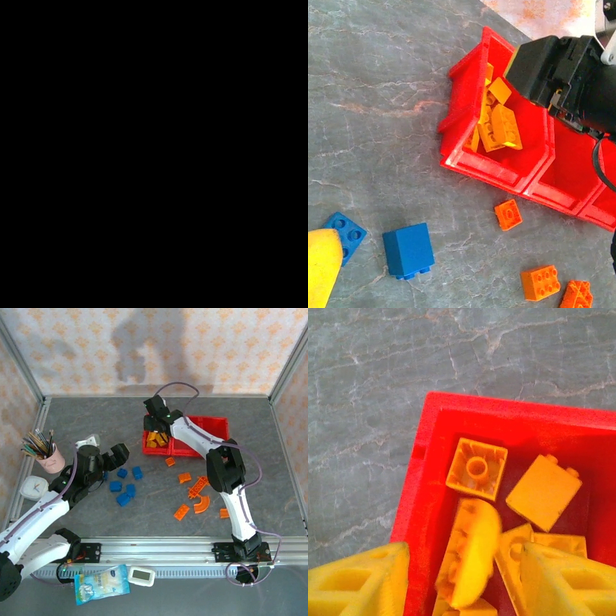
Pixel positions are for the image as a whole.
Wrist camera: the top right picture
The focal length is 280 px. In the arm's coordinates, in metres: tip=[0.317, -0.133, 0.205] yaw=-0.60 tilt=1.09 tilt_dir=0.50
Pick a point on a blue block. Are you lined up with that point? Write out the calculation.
Blue block: at (409, 250)
Where the gripper would land, going straight down: (323, 263)
Gap right in the image ~ 0.060 m
Gap up in the image ~ 0.011 m
Image right, in the arm's axes = (cos(yaw), sin(yaw)) = (cos(-0.60), sin(-0.60)) = (0.825, -0.565)
Image up, in the arm's axes = (-sin(yaw), cos(yaw)) = (0.565, 0.825)
Move = gap right * image right + gap up * image up = 0.060 * (0.825, -0.565) + 0.011 * (0.565, 0.825) = (0.056, -0.025) m
Target = tip + move = (0.317, -0.133) + (0.056, -0.025) = (0.373, -0.158) m
Distance to move = sqrt(0.056**2 + (-0.025)**2) = 0.061 m
Lined up (within 0.02 m)? 0.061 >= 0.02, so no
